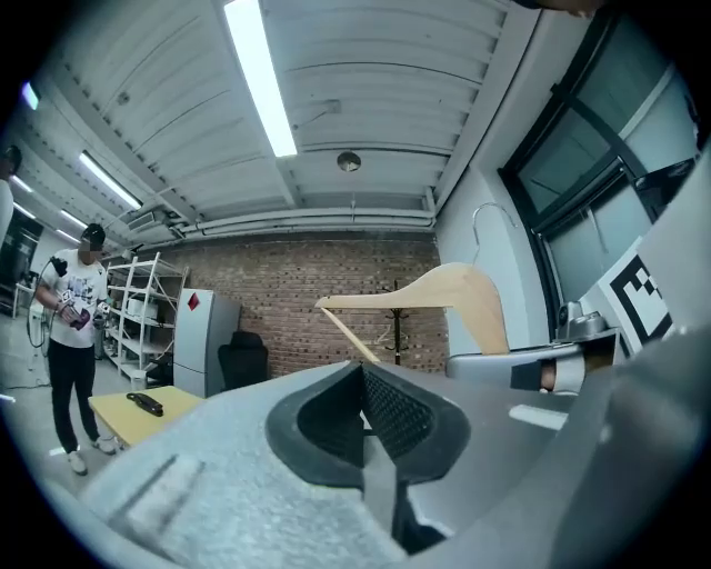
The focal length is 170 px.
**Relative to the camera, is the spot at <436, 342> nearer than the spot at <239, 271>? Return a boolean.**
true

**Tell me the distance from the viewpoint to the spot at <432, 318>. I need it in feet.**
5.9

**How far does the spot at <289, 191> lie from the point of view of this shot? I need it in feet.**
5.2

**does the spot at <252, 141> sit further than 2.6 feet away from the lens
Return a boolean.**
true

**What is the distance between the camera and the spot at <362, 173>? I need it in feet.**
5.1

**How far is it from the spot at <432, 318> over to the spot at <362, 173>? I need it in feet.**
5.7

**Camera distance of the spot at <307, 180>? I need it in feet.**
5.3

